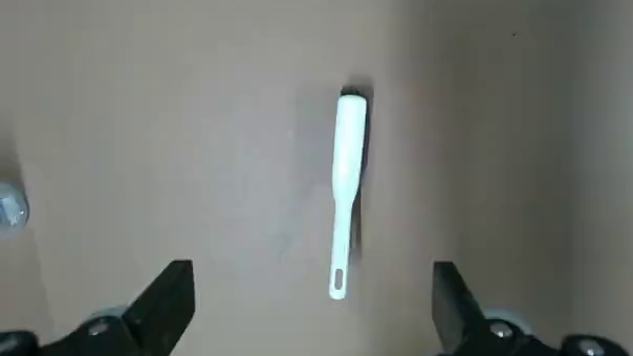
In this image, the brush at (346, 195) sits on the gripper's right.
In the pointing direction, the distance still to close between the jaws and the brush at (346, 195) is 399 millimeters.
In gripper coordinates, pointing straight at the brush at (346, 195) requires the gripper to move down.
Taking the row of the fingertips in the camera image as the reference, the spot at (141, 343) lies below it.
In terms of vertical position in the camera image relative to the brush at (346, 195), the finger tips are further down.
